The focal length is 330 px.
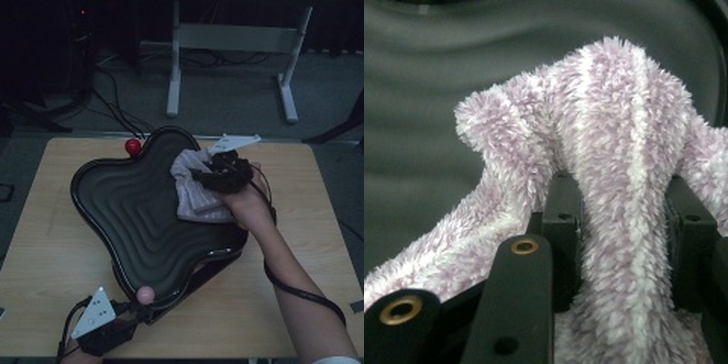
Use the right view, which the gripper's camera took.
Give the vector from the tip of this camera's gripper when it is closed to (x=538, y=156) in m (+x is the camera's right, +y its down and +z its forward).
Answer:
(-0.023, -0.015, 0.003)

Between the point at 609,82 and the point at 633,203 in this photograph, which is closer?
the point at 633,203

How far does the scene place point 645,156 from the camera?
9.1 centimetres

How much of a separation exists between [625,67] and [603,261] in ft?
0.230

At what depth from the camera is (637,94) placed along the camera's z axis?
103 mm

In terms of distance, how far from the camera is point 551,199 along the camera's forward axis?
87mm

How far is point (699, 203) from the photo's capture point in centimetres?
8.1

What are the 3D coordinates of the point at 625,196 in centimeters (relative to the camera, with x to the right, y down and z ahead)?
(2.1, 0.4, 8.7)

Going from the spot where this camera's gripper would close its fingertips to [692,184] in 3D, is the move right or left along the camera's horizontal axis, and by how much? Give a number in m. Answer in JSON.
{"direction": "right", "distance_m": 0.027}

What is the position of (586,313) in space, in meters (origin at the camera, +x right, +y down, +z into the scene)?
(0.010, 0.032, 0.079)

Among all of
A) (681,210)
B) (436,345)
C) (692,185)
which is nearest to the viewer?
(436,345)

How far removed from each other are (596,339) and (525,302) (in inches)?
1.15

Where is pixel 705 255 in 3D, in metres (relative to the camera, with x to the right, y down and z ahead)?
(0.037, 0.017, 0.073)

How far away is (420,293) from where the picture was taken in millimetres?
64

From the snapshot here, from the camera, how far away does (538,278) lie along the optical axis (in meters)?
0.062

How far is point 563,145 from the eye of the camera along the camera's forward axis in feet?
0.352

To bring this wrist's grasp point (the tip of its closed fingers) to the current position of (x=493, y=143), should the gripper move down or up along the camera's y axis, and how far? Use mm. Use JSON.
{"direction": "up", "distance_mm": 20}

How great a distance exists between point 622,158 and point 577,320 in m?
0.044

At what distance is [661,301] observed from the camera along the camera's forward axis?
0.076 meters

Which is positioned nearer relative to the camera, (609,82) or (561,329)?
(561,329)

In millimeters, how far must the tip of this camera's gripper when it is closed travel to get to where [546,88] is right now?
47

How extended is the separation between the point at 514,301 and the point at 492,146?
6.9 cm

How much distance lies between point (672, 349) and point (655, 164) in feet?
0.154

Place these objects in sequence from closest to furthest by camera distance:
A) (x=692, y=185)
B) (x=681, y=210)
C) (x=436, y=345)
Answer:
(x=436, y=345), (x=681, y=210), (x=692, y=185)

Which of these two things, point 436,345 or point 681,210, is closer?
point 436,345

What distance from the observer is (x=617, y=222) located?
3.32 inches

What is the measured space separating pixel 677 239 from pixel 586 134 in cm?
4.0
